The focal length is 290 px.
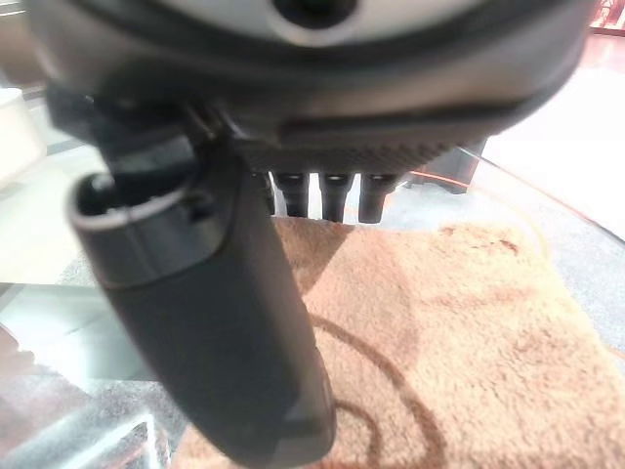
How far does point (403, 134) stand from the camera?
5.7 centimetres

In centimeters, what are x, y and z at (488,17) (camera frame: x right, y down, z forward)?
(2.5, -3.2, 4.1)

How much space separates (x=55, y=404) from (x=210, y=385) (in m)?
0.193

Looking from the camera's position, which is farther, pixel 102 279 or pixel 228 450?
pixel 228 450

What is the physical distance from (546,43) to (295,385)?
85 mm

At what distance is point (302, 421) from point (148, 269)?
63 millimetres

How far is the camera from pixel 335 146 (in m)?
0.061

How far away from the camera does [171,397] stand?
0.207 feet

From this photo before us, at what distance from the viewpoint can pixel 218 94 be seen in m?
0.049

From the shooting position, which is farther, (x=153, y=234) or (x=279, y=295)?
(x=279, y=295)

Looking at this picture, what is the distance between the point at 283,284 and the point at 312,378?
0.105 ft

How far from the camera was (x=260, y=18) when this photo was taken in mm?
41

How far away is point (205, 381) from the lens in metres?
0.060

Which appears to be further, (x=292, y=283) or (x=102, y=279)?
(x=292, y=283)

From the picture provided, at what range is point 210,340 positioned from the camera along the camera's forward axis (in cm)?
5.7

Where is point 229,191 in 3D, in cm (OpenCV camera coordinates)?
(-1.5, -1.0, 5.5)

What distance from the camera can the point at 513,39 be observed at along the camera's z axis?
44 millimetres

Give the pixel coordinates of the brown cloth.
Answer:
(459,333)
